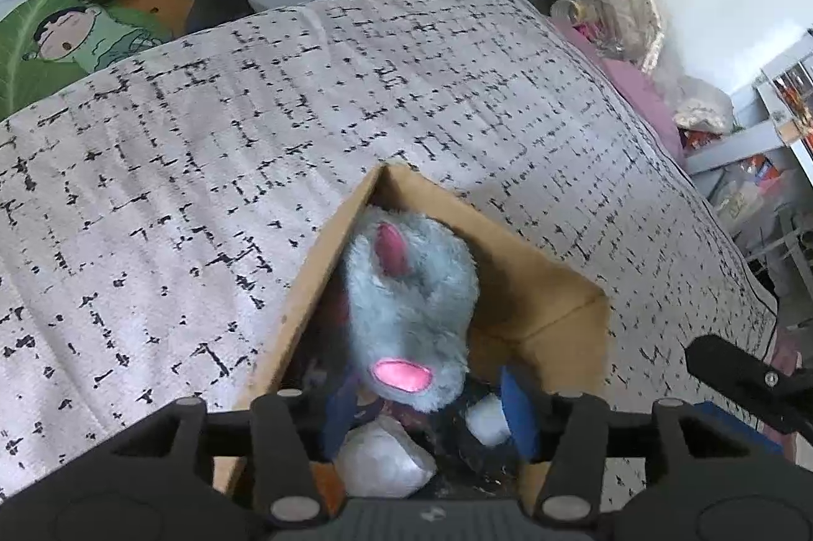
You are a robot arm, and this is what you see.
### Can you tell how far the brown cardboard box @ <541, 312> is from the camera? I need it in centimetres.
28cm

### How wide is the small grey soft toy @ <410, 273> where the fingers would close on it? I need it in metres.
0.06m

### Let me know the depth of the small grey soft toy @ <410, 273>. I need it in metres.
0.21m

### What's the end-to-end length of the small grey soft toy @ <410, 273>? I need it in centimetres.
9cm

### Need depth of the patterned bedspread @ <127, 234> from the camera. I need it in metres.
0.22m

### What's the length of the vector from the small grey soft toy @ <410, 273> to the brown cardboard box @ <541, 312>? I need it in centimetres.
11cm

